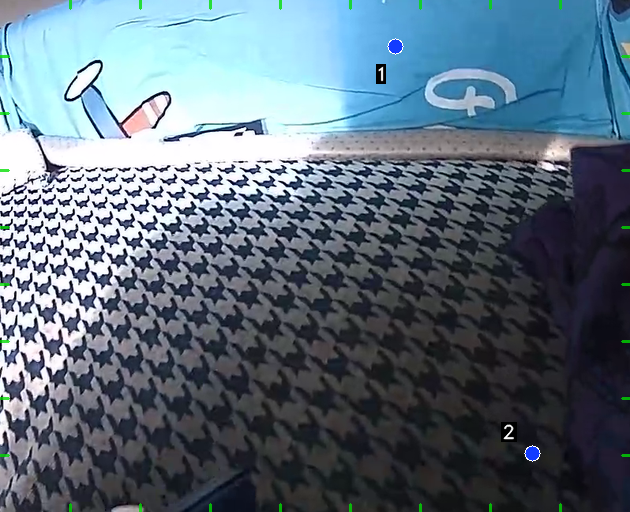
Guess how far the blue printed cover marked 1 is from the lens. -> Approximately 48.2 centimetres.
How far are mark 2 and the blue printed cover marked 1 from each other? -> Approximately 36.6 centimetres.
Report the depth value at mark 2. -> Approximately 23.2 centimetres.
